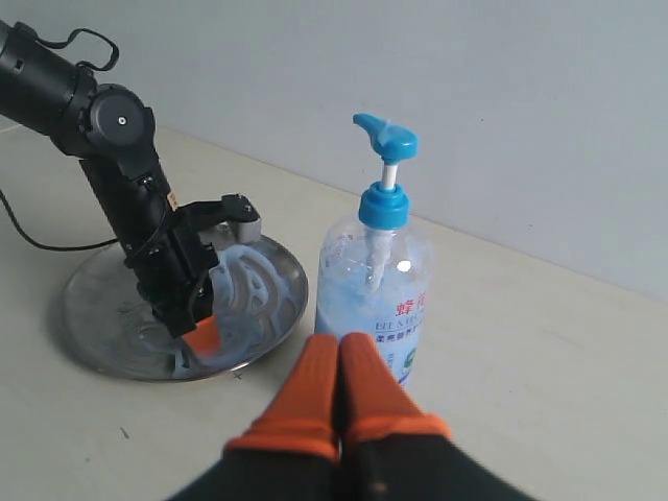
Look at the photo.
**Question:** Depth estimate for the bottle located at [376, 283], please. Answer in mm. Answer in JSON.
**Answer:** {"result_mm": 371}

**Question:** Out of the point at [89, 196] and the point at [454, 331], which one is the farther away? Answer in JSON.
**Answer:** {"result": "point at [89, 196]"}

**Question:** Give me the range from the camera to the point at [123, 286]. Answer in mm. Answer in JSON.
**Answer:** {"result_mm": 594}

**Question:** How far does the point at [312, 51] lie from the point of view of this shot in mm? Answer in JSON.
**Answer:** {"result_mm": 740}

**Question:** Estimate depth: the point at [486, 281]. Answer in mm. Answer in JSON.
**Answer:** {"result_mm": 651}

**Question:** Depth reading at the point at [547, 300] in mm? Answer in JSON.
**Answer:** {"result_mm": 627}

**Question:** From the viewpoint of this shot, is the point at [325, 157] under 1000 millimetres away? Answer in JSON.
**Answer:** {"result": true}

